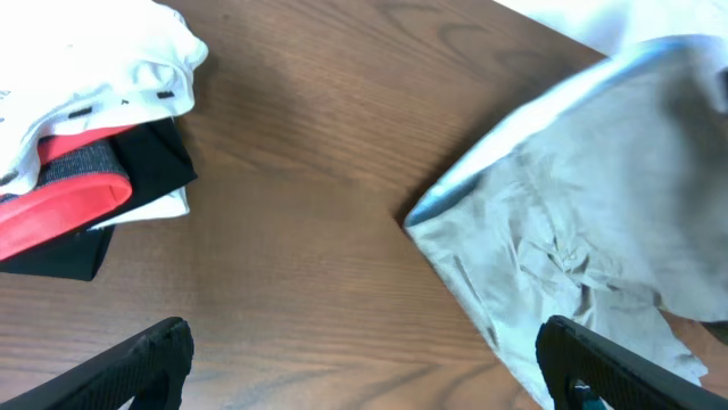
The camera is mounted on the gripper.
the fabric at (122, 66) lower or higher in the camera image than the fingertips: Higher.
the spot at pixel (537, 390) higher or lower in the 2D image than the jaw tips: Lower.
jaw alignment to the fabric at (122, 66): 15 cm left and 5 cm up.
